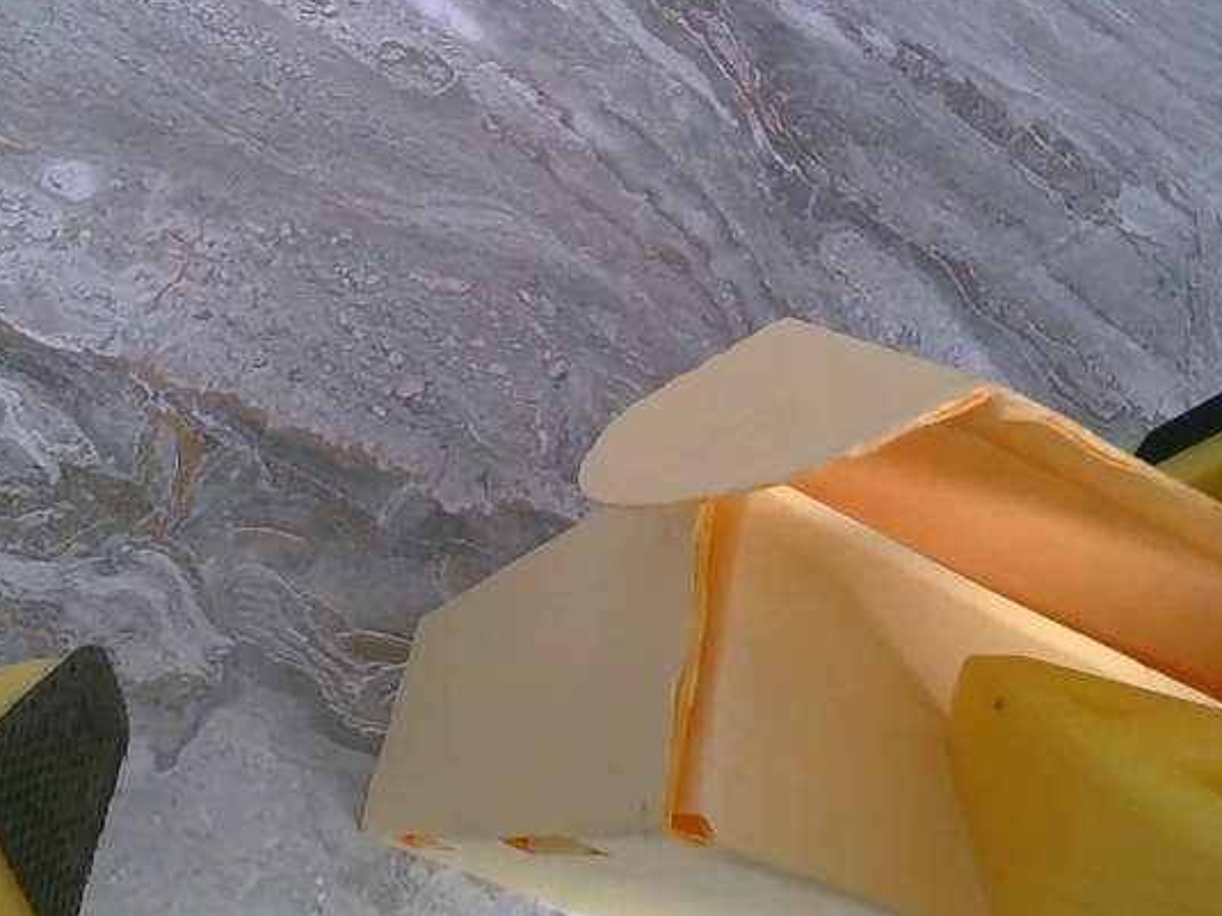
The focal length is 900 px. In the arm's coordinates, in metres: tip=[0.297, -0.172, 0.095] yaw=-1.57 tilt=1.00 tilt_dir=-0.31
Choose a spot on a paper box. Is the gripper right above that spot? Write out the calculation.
Paper box: at (677, 716)
Spot straight below the gripper: (326, 764)
Offset right in the picture ≈ 0.012 m
Offset up in the picture ≈ -0.001 m
Picture right, in the arm's axes = (cos(yaw), sin(yaw)) = (cos(-1.57), sin(-1.57)) = (0.001, -1.000)
Picture up, in the arm's axes = (-sin(yaw), cos(yaw)) = (1.000, 0.001)
Move = offset right · picture right + offset up · picture up = 0.012 · (0.001, -1.000) + (-0.001) · (1.000, 0.001) = (-0.001, -0.012) m
Goal = tip + move = (0.297, -0.172) + (-0.001, -0.012) = (0.296, -0.184) m
Length of the move = √((-0.001)² + (-0.012)²) = 0.012 m
Lined up (within 0.02 m)? 0.012 < 0.02, so yes
